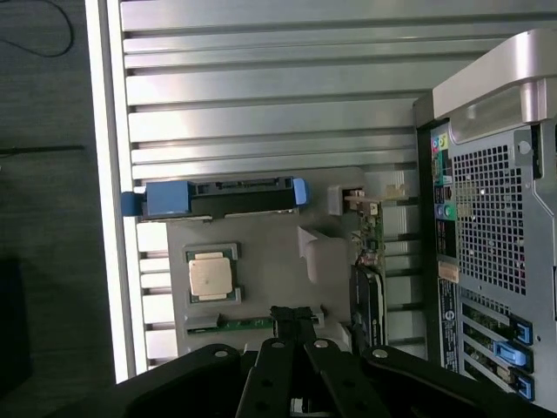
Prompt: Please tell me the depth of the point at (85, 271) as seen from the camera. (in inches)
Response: 48.0

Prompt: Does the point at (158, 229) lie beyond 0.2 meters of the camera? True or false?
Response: True

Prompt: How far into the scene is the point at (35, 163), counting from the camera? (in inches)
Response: 47.8

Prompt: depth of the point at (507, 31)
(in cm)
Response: 37.8

